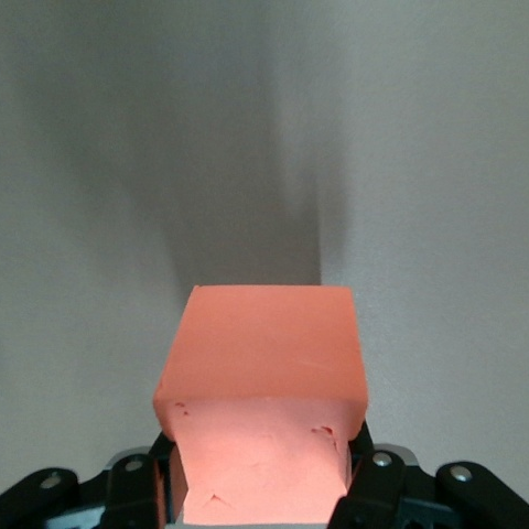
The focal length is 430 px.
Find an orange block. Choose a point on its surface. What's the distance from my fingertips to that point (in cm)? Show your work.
Where the fingertips would meet: at (268, 421), depth ≈ 16.4 cm
Orange block: at (261, 396), depth ≈ 12.5 cm
Forward = object depth - fingertip depth = 12.5 - 16.4 = -3.9 cm
Right of the fingertips ≈ 0.0 cm
Down from the fingertips ≈ -2.2 cm
Straight-line distance = √(forward² + right² + down²) = √((-3.9)² + 0.0² + (-2.2)²) = 4.5 cm
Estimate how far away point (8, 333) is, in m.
0.226
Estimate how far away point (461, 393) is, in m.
0.254
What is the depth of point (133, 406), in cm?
24.2
